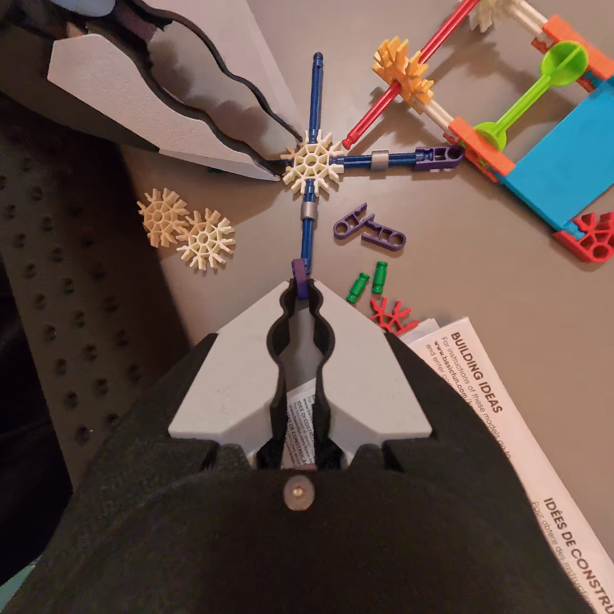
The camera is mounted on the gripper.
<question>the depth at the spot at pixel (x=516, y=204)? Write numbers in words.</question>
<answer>One hundred forty-three millimetres.</answer>
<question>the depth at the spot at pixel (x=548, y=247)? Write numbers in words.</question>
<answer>One hundred forty millimetres.</answer>
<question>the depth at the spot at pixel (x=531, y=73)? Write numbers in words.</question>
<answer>One hundred forty-four millimetres.</answer>
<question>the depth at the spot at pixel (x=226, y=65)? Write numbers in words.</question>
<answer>One hundred fourteen millimetres.</answer>
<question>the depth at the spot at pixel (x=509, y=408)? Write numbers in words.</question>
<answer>One hundred twenty-two millimetres.</answer>
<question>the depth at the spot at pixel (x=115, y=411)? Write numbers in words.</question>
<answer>One hundred fifty-three millimetres.</answer>
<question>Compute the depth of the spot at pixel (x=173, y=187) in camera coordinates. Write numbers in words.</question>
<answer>One hundred seventy-six millimetres.</answer>
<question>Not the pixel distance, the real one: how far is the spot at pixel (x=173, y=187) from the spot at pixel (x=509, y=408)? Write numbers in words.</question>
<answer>Two hundred twenty-six millimetres.</answer>
